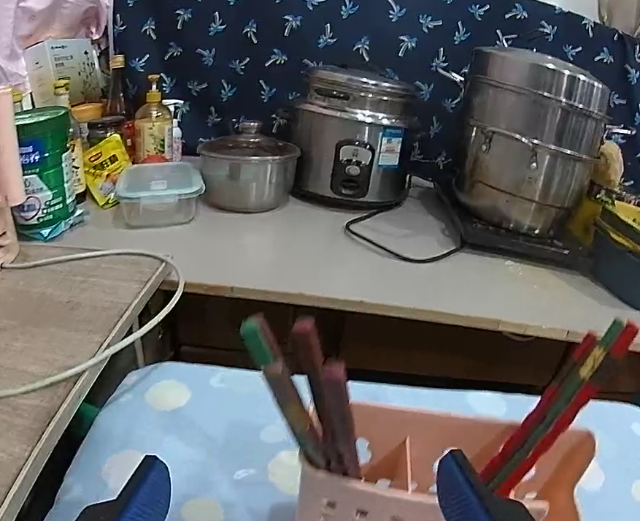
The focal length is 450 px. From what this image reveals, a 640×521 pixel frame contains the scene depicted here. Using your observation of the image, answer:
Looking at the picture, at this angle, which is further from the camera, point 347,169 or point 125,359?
point 347,169

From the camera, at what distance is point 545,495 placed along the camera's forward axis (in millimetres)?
255

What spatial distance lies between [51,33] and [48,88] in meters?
0.14

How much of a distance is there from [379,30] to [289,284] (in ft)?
2.27

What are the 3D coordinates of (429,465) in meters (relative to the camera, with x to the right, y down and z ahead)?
(0.072, 0.129, 0.260)

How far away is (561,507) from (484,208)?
61.3cm

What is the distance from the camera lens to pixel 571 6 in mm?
954

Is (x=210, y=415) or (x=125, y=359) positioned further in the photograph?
(x=125, y=359)

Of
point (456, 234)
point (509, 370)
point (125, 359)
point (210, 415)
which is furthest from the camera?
point (456, 234)

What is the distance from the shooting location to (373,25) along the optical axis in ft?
3.06

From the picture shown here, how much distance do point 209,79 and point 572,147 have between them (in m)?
0.83

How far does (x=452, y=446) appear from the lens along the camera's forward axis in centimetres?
25.3

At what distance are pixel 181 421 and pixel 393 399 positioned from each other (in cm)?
22.0

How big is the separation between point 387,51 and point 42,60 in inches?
29.73

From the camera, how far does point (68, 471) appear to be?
324 mm

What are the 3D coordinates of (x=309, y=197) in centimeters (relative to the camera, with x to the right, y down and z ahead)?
(-2.1, -12.5, 88.5)

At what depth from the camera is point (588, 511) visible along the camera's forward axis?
1.064ft

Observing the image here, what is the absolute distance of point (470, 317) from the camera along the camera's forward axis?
0.57m

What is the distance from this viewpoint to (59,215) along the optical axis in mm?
644

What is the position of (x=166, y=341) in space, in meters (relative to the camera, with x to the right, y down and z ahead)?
(-0.265, 0.134, 0.731)

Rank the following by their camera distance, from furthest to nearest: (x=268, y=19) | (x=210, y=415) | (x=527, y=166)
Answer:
(x=268, y=19) → (x=527, y=166) → (x=210, y=415)

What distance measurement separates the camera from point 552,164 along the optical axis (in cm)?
67.7
